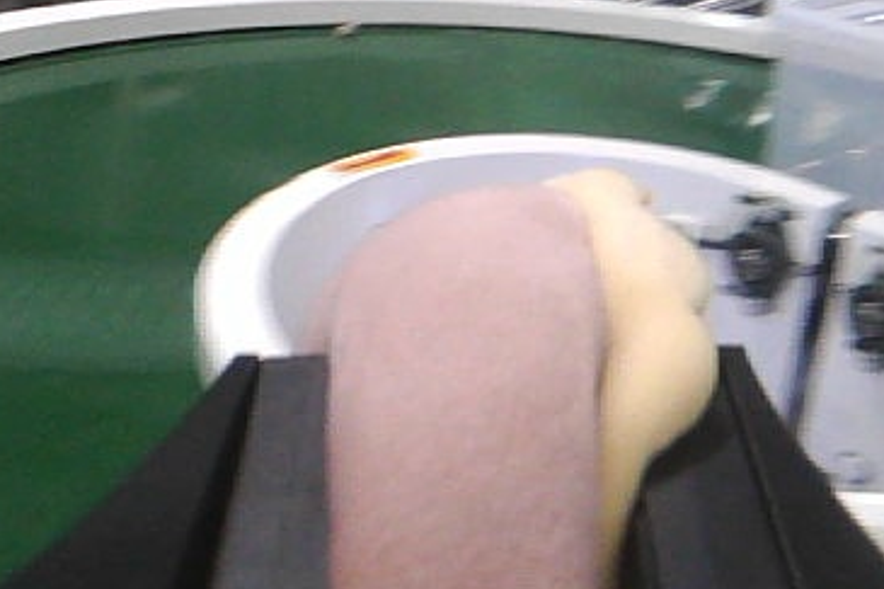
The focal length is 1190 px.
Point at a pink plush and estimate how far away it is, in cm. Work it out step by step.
Position in the image: (463, 328)
Edges: (328, 473), (597, 473)
Span in the image = 597 − 328 = 269 px
True span ≈ 2.5 cm
Distance = focal length × true span ÷ span in the image = 1190 × 2.5 ÷ 269 = 11.1 cm
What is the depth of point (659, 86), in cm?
143.5
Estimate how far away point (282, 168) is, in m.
1.11
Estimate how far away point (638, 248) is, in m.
0.14
